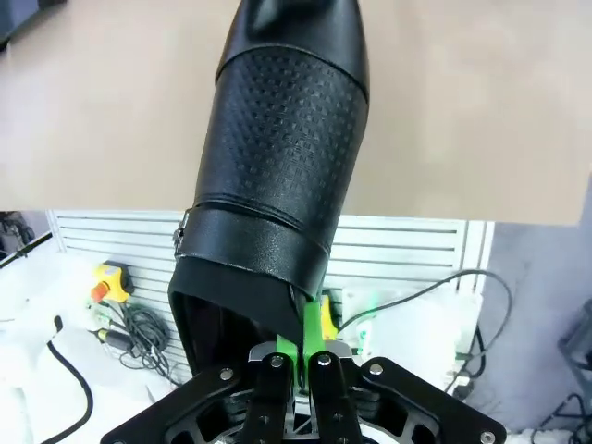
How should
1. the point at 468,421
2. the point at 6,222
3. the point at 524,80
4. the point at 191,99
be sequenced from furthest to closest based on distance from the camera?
1. the point at 6,222
2. the point at 191,99
3. the point at 524,80
4. the point at 468,421

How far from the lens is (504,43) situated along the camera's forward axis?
244mm

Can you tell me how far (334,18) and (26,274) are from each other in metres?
1.069

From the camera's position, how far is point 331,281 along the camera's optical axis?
58.0cm

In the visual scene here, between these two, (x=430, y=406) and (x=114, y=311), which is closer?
(x=430, y=406)

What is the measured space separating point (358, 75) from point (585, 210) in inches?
56.44

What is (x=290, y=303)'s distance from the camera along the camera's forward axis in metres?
0.119

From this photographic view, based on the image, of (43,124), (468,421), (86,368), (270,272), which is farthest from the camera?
(86,368)

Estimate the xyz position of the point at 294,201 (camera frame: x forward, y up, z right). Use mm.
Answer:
(123, 10, -1)

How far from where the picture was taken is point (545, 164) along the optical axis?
0.281 metres

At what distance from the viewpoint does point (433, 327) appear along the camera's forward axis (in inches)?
19.39

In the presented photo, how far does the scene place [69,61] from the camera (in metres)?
0.380

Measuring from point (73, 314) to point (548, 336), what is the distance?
1.931 meters

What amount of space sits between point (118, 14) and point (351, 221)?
18.02 inches

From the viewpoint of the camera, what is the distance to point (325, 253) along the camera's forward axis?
13.6 cm

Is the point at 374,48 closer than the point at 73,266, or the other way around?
the point at 374,48

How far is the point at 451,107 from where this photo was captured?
0.952ft

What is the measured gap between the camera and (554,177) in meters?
0.282

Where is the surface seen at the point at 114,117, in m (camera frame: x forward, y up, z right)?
(0.400, 0.155, -0.254)

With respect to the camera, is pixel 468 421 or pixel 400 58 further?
pixel 400 58

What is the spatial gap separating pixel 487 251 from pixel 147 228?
64.3 centimetres

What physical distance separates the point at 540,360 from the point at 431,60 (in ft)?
5.858

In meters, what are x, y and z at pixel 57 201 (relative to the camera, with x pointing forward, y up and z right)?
(0.514, 0.052, -0.447)
